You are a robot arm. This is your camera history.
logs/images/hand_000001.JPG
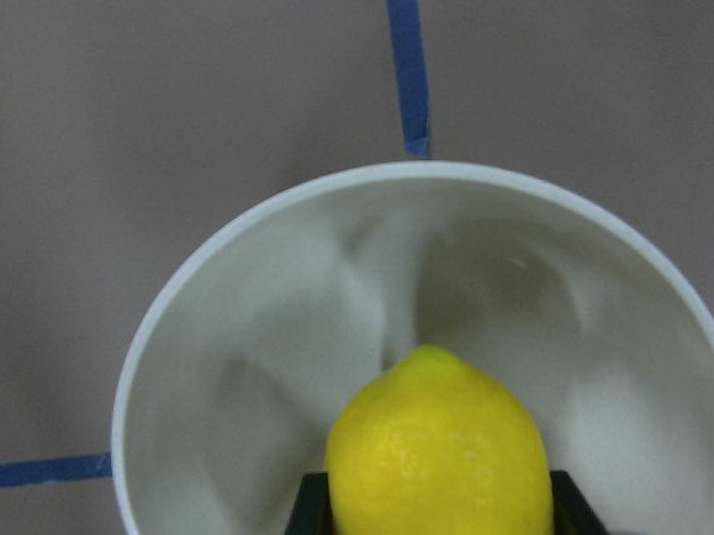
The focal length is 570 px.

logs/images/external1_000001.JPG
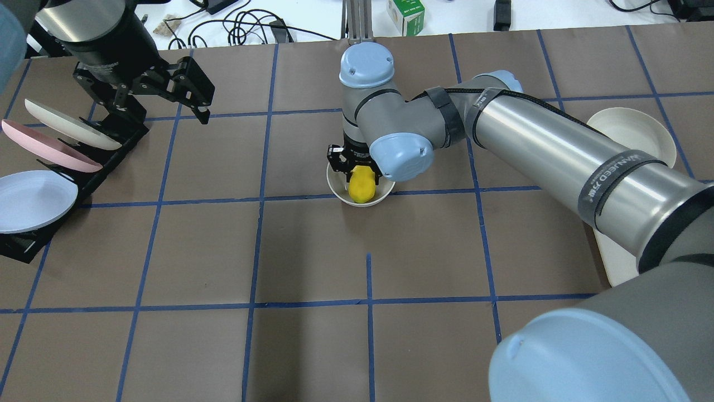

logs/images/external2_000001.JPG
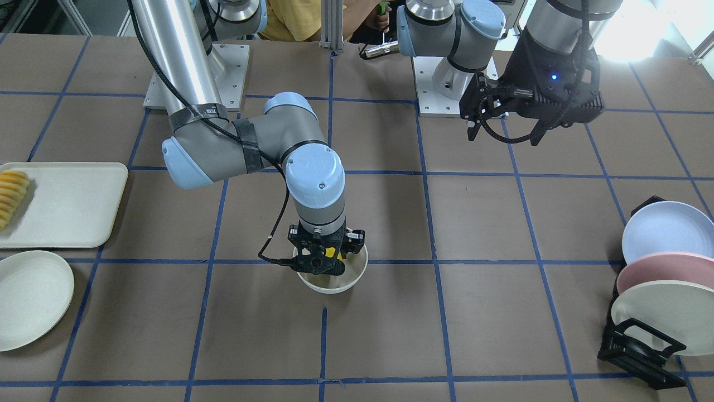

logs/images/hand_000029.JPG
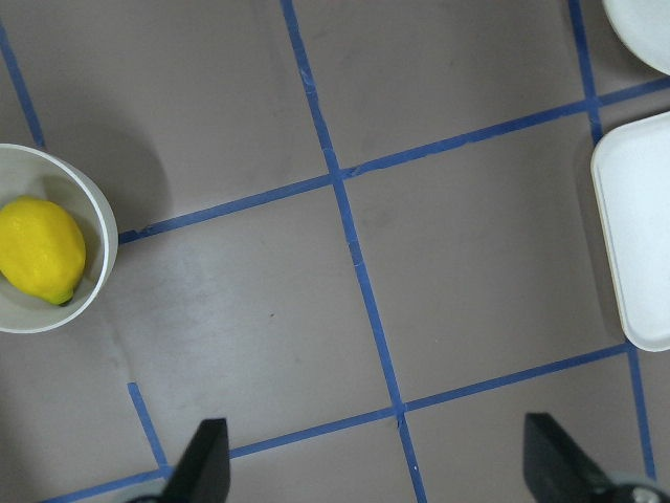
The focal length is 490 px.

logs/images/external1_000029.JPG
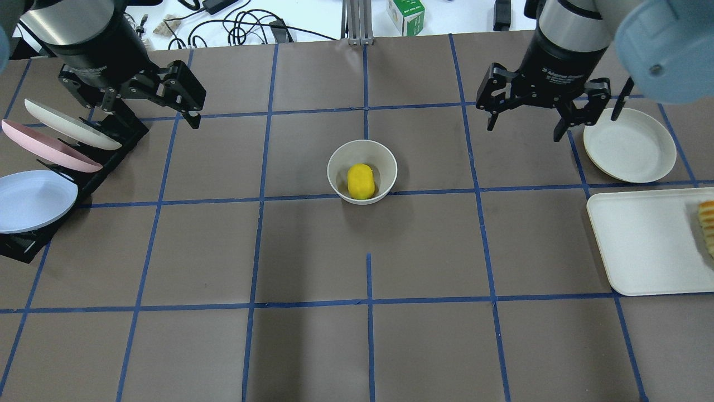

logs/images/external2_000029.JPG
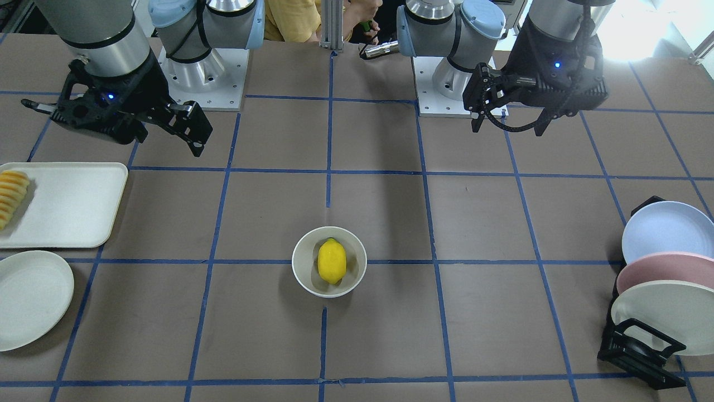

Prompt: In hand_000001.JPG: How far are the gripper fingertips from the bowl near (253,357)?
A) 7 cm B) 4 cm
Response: A) 7 cm

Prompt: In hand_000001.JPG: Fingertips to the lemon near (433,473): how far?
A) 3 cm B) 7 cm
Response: A) 3 cm

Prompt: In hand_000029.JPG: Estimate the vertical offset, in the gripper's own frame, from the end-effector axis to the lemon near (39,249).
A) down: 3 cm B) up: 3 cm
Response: B) up: 3 cm

